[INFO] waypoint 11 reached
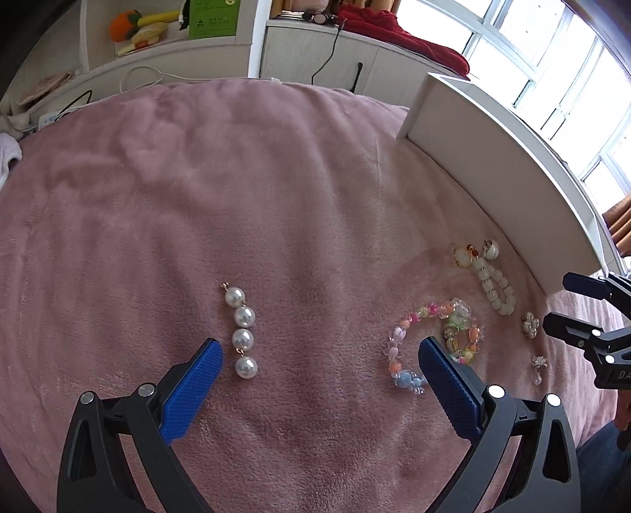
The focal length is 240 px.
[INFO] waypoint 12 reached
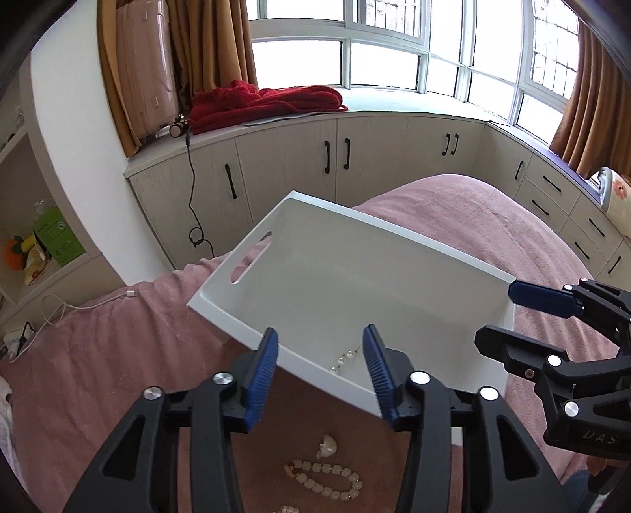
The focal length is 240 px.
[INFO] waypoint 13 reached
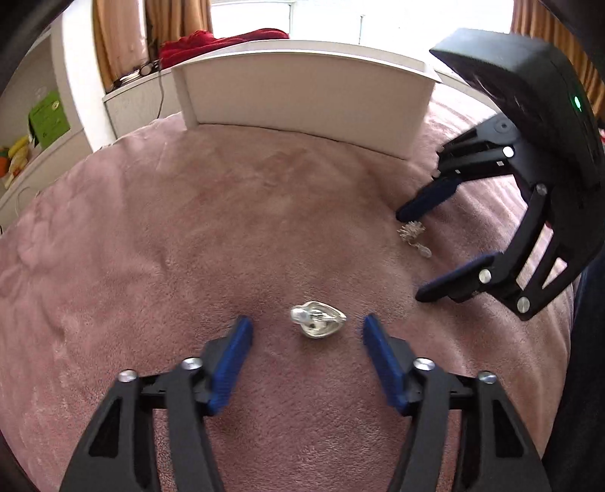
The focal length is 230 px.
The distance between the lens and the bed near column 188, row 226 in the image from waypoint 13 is 15.1 centimetres.
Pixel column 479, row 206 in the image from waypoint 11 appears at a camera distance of 23.3 centimetres.
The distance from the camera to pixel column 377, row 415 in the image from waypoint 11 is 12.0 centimetres.
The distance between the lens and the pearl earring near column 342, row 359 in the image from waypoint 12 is 26.5 centimetres.
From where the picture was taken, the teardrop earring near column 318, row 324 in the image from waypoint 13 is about 11.2 centimetres away.
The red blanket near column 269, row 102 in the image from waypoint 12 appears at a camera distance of 63.4 centimetres.
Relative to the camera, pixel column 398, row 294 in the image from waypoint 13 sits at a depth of 12.6 centimetres.
